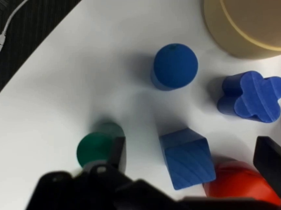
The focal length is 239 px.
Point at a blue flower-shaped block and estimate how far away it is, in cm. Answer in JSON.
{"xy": [260, 96], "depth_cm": 17.9}
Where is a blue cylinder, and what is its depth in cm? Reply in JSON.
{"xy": [176, 67], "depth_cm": 15.5}
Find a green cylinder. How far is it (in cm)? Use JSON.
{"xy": [93, 150], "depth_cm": 16.2}
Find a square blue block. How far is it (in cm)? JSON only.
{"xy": [191, 166], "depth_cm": 16.3}
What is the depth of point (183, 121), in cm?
22.0
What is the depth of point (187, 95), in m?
0.218
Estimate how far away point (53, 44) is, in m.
0.211
